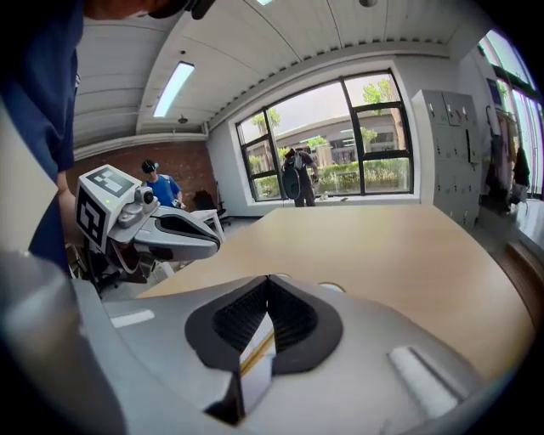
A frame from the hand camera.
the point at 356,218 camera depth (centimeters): 52.7
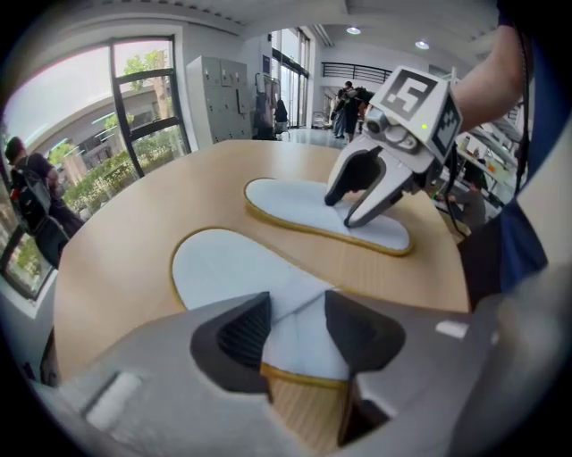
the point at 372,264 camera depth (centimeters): 14.0
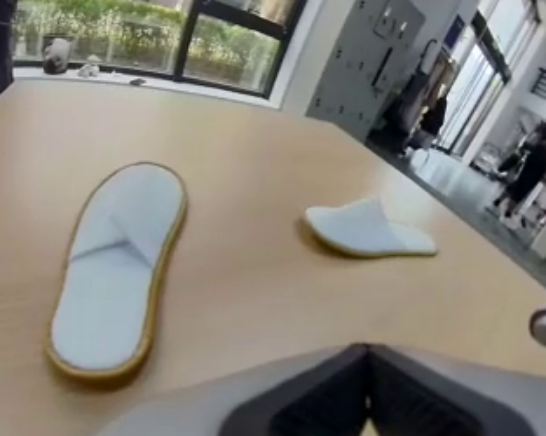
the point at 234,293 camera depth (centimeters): 24.7
